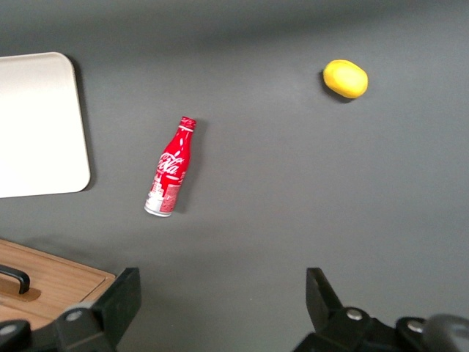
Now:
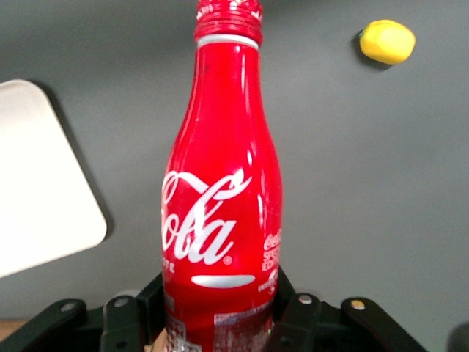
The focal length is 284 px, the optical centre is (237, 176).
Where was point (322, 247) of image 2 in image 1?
[265, 246]
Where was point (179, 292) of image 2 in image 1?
moved
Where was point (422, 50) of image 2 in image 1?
[380, 93]
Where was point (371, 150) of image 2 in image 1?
[323, 169]
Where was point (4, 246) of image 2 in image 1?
[12, 175]
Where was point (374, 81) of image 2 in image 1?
[333, 109]
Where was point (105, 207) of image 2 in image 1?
[93, 164]
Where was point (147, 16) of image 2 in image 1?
[160, 25]
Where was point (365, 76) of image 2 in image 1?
[326, 104]
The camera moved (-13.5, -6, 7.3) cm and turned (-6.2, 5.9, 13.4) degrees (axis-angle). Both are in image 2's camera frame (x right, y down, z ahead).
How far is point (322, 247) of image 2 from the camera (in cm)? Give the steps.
Same point in image 1: (265, 246)
Lens distortion: small
Without the rotation = (265, 246) rotated by (6.2, -5.9, -13.4) degrees = (247, 209)
Shift in x = 247 - 322 = -75 px
Pixels from centre = 247 - 237 = 10 px
Depth = (focal length * move right - pixels from centre * move ahead) / shift = (284 * (-13.5) - 10 * 7.3) / (-75) = (-3834 - 73) / (-75) = -3907 / (-75) = 52.1 cm
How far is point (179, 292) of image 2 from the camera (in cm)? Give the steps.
Same point in image 1: it moved, so can't triangulate
Estimated depth ≈ 11.0 cm
